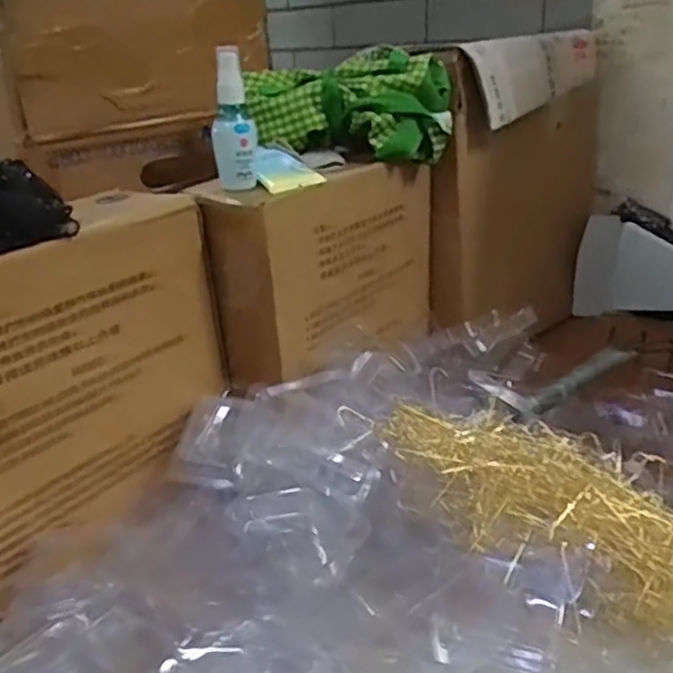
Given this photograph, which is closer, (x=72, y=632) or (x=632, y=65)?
(x=72, y=632)

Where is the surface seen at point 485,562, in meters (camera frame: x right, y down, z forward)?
(0.105, 0.159, 0.501)

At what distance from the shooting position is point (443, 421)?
54.1cm

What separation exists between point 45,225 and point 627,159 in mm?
826

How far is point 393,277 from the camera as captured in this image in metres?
0.787

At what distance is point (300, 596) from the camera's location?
1.668ft

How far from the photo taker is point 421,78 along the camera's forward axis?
0.721m

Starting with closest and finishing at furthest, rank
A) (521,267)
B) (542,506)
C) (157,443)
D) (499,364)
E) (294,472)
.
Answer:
(542,506) < (294,472) < (157,443) < (499,364) < (521,267)

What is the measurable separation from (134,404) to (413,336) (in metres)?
0.346

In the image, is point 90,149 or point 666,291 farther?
point 666,291

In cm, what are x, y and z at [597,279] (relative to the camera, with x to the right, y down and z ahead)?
(37.7, -8.2, 102.6)

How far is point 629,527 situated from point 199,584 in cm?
31.3

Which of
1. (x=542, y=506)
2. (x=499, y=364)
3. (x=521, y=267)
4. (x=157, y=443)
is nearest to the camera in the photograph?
(x=542, y=506)

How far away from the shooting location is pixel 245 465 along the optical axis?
608mm

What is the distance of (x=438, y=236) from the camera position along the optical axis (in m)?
0.834

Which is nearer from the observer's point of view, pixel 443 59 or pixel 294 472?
pixel 294 472

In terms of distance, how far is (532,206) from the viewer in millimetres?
930

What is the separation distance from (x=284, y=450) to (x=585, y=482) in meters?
0.232

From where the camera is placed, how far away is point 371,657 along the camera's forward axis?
0.476 metres

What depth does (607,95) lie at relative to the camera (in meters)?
1.015

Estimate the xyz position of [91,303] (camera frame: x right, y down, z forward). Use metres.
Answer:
(-0.196, -0.027, 0.569)

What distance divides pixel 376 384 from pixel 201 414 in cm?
16.3

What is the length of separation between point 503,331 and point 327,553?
33.2 centimetres
